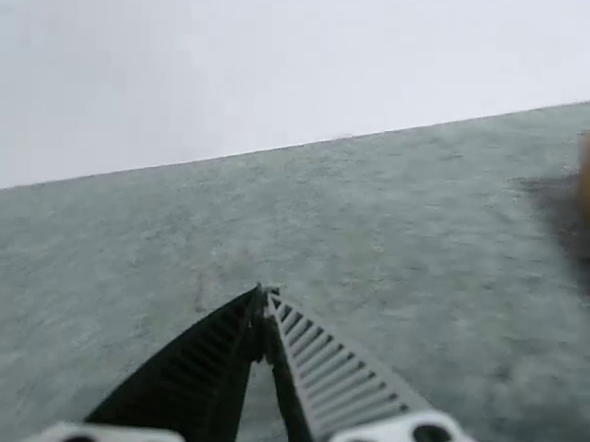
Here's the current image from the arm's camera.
Could you check which is nearer to the camera, point 342,67 or point 453,265?
point 453,265
Find the depth of point 526,198. Measure in mm.
332
What distance separates point 423,224 from the camera? Measure in mm.
327
Who's closer to the camera, point 533,356 or point 266,35?
point 533,356
What is the distance between the camera and point 13,9? Measure in mm.
386
